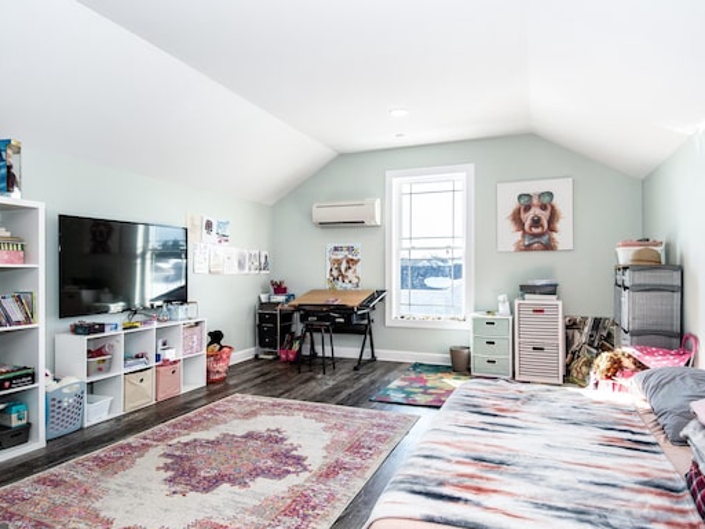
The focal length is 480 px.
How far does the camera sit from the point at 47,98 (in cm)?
322

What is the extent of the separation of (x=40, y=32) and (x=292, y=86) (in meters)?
1.73

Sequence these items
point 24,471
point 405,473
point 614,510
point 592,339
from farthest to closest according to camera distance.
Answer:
point 592,339, point 24,471, point 405,473, point 614,510

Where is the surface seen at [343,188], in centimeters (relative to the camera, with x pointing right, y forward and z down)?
(-12, 625, -100)

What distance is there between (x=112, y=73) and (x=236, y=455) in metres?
2.66

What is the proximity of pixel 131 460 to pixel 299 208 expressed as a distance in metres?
4.11

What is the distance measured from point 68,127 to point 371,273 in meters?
3.64

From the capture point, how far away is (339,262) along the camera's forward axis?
625cm

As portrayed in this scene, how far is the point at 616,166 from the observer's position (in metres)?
4.91

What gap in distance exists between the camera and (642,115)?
10.9 ft

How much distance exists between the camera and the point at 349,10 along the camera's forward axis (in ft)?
8.93

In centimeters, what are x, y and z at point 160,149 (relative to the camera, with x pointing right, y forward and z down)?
(-173, 431, -103)

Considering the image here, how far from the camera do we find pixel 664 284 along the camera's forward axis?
143 inches

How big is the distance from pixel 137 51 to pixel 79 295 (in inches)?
75.7

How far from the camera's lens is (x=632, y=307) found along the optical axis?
146 inches

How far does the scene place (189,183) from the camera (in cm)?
506

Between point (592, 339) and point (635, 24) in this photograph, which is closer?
point (635, 24)

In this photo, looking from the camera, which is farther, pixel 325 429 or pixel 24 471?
pixel 325 429

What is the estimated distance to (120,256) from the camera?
4.14 metres

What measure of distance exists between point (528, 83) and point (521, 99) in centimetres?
42

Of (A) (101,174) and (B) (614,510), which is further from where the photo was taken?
(A) (101,174)

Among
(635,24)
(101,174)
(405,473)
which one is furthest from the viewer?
(101,174)

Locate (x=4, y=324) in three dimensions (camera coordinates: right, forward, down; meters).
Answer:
(-2.20, 3.04, 0.38)
